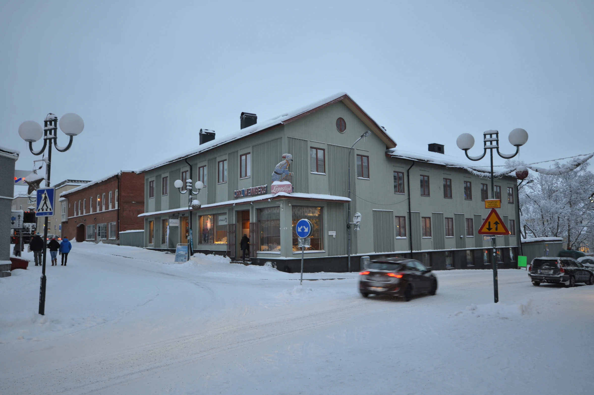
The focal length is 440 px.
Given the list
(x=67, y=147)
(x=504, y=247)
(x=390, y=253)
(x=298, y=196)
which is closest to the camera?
(x=67, y=147)

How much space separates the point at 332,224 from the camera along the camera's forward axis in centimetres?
2497

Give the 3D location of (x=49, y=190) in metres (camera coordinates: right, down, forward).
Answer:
(-5.98, -0.18, 10.56)

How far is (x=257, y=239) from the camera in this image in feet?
81.5

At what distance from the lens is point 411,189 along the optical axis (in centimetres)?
3098

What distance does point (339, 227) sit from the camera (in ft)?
83.2

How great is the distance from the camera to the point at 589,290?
58.1 ft

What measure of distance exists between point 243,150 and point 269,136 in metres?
2.59

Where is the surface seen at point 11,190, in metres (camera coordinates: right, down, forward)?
(-10.37, -0.24, 15.87)

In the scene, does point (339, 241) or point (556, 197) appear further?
point (556, 197)

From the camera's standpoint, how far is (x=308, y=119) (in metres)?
24.7

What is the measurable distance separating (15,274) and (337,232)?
1562 cm

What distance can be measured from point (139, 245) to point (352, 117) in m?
23.9

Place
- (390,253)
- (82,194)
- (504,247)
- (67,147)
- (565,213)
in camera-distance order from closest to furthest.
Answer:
(67,147), (390,253), (504,247), (565,213), (82,194)

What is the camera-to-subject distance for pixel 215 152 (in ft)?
94.7

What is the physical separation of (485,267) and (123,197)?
3549 centimetres

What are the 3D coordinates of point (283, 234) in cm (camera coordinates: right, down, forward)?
(-74, 195, 2319)

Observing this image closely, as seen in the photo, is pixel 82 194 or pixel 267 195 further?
pixel 82 194

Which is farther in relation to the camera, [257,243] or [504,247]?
[504,247]

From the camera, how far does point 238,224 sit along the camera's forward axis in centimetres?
2703

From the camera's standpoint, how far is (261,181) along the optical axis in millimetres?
24703

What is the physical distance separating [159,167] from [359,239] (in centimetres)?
1799

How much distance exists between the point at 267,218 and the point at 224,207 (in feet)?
13.7
